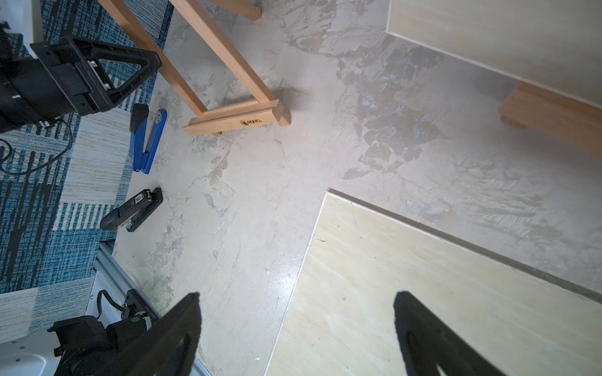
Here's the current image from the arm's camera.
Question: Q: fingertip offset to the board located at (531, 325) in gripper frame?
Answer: 0.204 m right, 0.096 m down and 0.053 m forward

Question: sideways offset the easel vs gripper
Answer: 0.051 m left

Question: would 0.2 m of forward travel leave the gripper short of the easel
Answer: yes

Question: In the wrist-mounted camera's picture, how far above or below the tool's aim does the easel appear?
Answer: 0.045 m up

